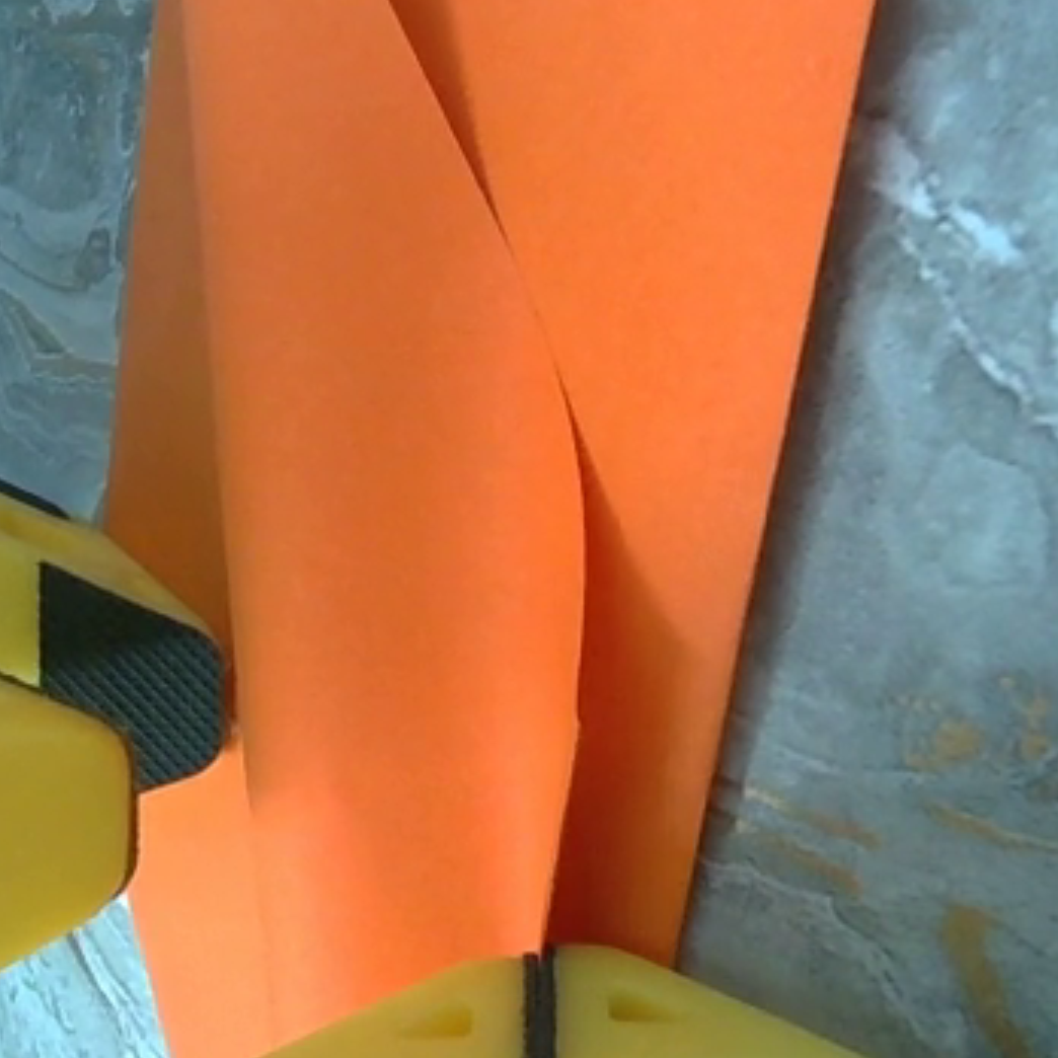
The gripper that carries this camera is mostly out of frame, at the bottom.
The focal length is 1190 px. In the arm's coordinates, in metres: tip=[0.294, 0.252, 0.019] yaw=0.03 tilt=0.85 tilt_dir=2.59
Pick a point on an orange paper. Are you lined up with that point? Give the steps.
Orange paper: pixel (500, 107)
Where the gripper would land if lowered straight down: (593, 993)
Error right in the picture ≈ -0.002 m
Error up in the picture ≈ 0.071 m
Picture right, in the arm's axes = (cos(yaw), sin(yaw)) = (cos(0.03), sin(0.03)) = (1.000, 0.030)
Picture up, in the arm's axes = (-sin(yaw), cos(yaw)) = (-0.030, 1.000)
Move = error right × picture right + error up × picture up = -0.002 × (1.000, 0.030) + 0.071 × (-0.030, 1.000) = (-0.004, 0.071) m
Goal = tip + move = (0.294, 0.252) + (-0.004, 0.071) = (0.290, 0.323) m
Length of the move = √((-0.004)² + 0.071²) = 0.071 m
Lined up (within 0.02 m)? 0.071 ≥ 0.02, so no
